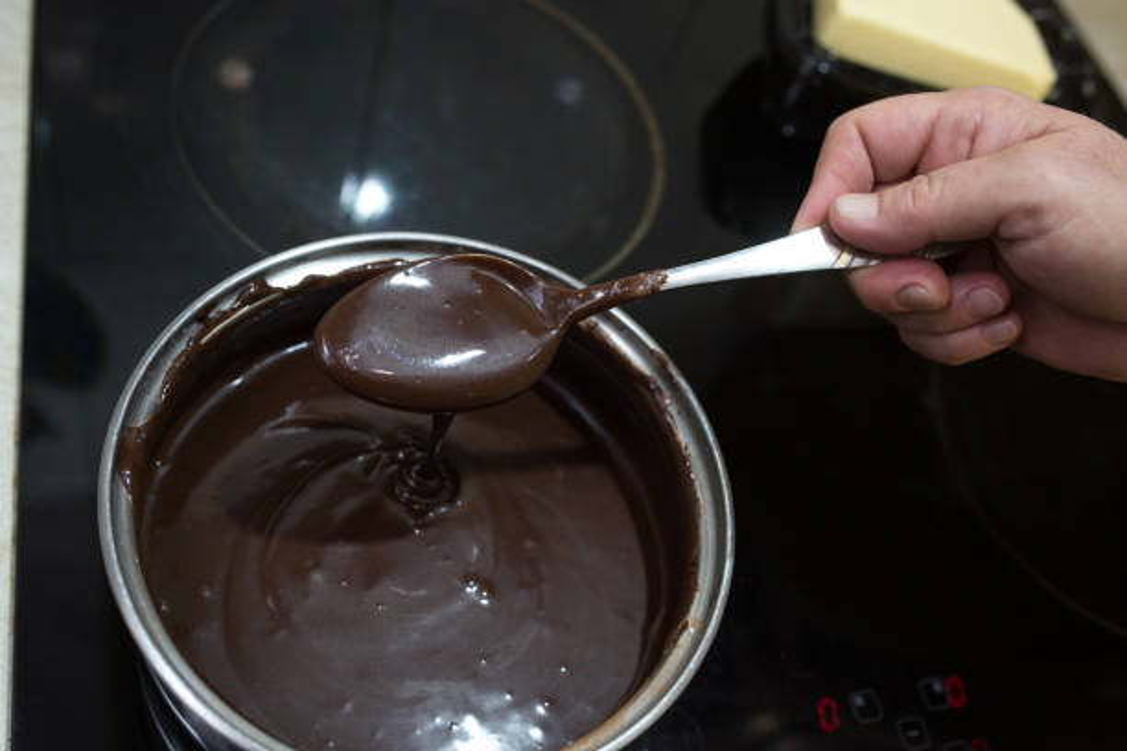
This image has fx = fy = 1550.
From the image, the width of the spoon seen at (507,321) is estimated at 3.8 cm.
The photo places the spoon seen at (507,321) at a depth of 45.2 cm.
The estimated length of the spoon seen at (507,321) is 18.5 cm.
